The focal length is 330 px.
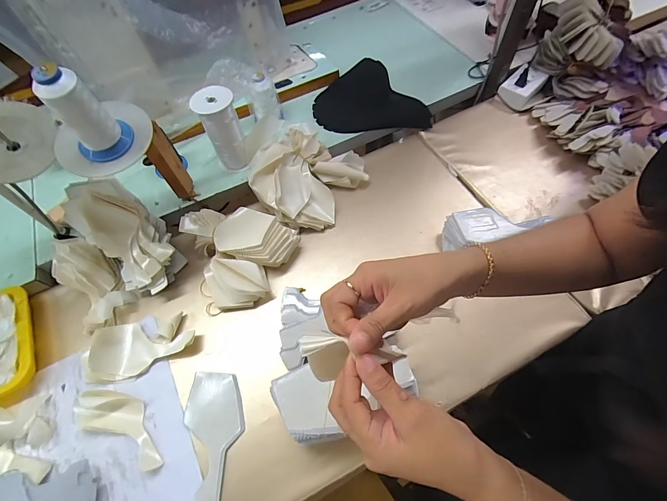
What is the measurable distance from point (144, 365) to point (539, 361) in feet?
2.127

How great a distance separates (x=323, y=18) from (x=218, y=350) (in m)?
0.986

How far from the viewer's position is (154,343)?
57.0 cm

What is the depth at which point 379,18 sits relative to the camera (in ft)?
3.286

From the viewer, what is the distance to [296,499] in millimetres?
464

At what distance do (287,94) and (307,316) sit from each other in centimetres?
57.3

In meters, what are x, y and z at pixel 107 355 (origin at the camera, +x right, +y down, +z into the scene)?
(-0.380, 0.177, 0.555)

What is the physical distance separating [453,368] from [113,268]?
651 mm

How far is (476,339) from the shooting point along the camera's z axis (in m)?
0.563

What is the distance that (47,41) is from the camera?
63.2cm

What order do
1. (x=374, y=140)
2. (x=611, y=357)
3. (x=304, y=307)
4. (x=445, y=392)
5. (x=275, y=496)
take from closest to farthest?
(x=611, y=357), (x=275, y=496), (x=445, y=392), (x=304, y=307), (x=374, y=140)

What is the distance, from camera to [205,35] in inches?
27.15

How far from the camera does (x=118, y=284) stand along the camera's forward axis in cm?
62.6

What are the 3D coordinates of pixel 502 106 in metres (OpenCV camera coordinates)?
(0.413, -0.351, 0.805)

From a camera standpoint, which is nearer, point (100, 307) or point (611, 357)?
point (611, 357)

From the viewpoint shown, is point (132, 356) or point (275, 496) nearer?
point (275, 496)

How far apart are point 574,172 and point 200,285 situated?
0.804 m

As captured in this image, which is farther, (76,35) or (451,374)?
(76,35)

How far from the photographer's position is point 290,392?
0.443m

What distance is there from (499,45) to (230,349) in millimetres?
868

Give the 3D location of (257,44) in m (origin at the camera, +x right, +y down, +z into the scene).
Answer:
(-0.187, -0.508, 0.812)

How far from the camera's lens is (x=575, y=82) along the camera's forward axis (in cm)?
78.9

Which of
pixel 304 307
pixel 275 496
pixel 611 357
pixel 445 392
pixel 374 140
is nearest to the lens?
pixel 611 357
